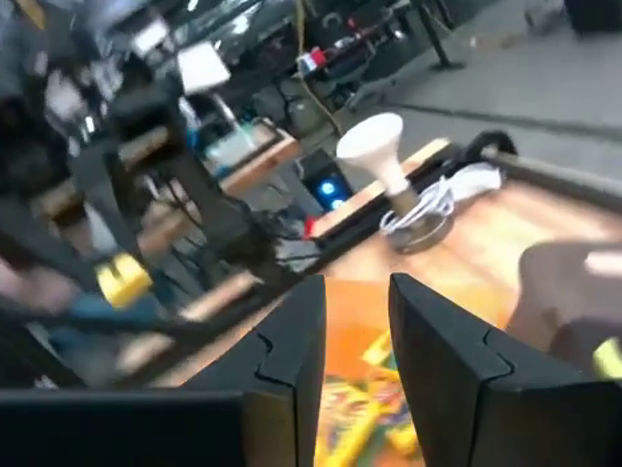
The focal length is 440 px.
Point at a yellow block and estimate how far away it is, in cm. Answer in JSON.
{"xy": [126, 280], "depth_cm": 23.8}
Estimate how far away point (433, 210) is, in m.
0.588
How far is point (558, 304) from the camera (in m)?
0.367
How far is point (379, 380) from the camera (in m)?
0.420
